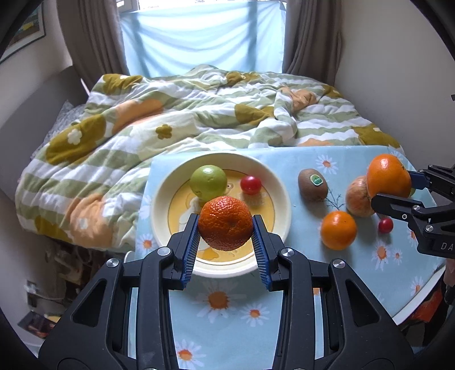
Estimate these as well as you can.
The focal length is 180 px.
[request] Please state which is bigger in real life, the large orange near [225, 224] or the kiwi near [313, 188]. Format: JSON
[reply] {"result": "kiwi"}
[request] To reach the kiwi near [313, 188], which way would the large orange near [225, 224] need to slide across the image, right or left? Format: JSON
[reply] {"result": "right"}
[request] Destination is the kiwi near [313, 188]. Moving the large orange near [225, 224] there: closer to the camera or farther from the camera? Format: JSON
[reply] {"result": "farther"}
